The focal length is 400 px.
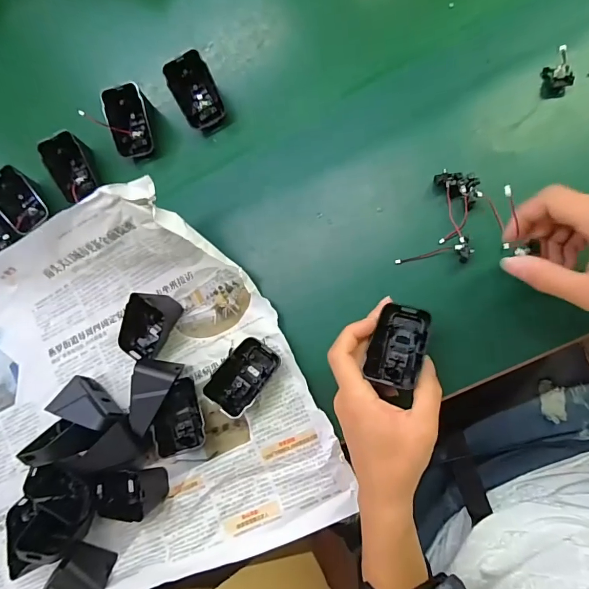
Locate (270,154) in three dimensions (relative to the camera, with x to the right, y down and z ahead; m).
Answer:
(-0.025, -0.147, 0.428)

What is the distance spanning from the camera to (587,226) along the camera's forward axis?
9.74 inches

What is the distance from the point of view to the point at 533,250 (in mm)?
299

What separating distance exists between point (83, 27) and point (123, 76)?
0.097 metres

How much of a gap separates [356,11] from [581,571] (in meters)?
0.986

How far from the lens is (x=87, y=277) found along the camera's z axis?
0.435 meters

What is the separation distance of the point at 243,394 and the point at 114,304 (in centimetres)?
17.4

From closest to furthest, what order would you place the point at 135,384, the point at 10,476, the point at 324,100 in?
the point at 135,384
the point at 10,476
the point at 324,100

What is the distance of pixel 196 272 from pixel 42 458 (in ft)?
0.699

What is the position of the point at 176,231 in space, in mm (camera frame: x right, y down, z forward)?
(-101, -54, 354)

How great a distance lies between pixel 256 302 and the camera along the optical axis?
0.395 m

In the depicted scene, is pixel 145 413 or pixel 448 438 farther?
pixel 448 438

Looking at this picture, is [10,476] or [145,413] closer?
[145,413]

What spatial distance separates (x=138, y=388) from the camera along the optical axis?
37.3 centimetres

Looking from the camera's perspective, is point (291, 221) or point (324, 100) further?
point (324, 100)

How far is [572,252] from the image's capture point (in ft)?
0.991

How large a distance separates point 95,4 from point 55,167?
15.36 inches

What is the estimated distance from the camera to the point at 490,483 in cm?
42.5

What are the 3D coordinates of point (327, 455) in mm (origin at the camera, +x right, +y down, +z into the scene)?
(30, 149, 367)

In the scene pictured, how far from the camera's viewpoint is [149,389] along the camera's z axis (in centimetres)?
37.0

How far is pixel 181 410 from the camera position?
403mm

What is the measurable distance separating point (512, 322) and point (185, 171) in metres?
0.366

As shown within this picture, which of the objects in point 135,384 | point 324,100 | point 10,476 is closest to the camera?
point 135,384
